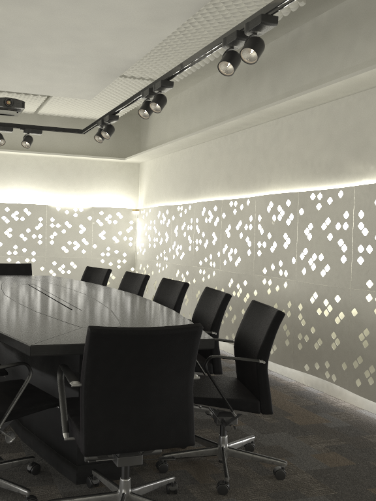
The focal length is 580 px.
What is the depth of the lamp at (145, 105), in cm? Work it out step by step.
Opposite edges: (150, 87), (143, 118)
Actual span ≈ 22.7 cm
Span in pixels = √((150 − 143)² + (118 − 87)²) = 32 px
Depth = focal length × actual span ÷ span in pixels = 580 × 22.7 ÷ 32 = 411.4 cm
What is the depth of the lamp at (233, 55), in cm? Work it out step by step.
Opposite edges: (237, 29), (224, 75)
Actual span ≈ 23.9 cm
Span in pixels = √((237 − 224)² + (75 − 29)²) = 48 px
Depth = focal length × actual span ÷ span in pixels = 580 × 23.9 ÷ 48 = 288.8 cm
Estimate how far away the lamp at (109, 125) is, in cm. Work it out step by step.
Opposite edges: (115, 114), (104, 138)
Actual span ≈ 22.9 cm
Span in pixels = √((115 − 104)² + (138 − 114)²) = 26 px
Depth = focal length × actual span ÷ span in pixels = 580 × 22.9 ÷ 26 = 510.8 cm
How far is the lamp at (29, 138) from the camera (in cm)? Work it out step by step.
Opposite edges: (23, 132), (42, 132)
Actual span ≈ 18.5 cm
Span in pixels = 42 − 23 = 19 px
Depth = focal length × actual span ÷ span in pixels = 580 × 18.5 ÷ 19 = 564.7 cm
